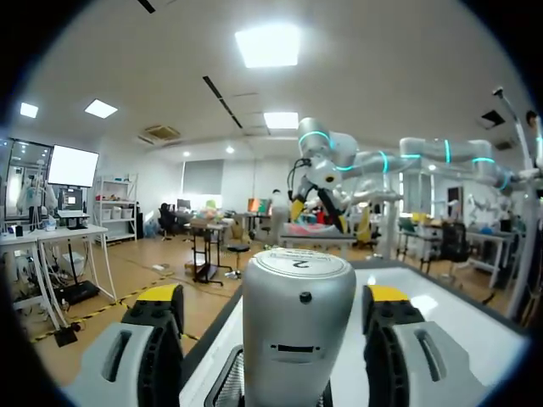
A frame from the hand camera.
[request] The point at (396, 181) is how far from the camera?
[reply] Roughly 4138 millimeters.
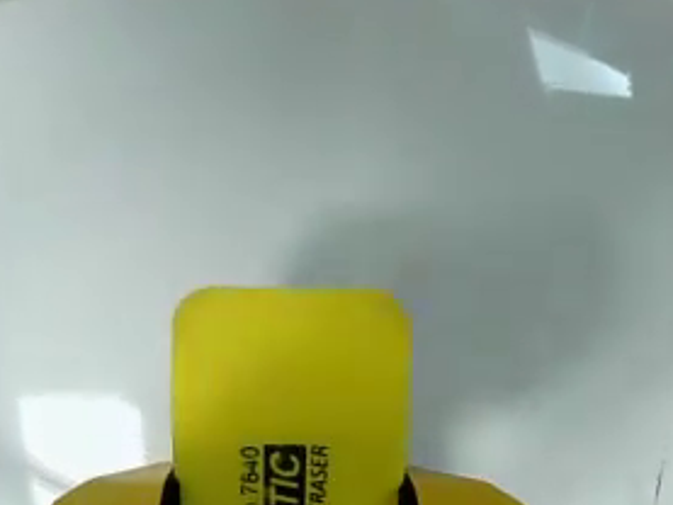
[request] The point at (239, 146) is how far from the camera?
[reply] Roughly 169 millimeters.
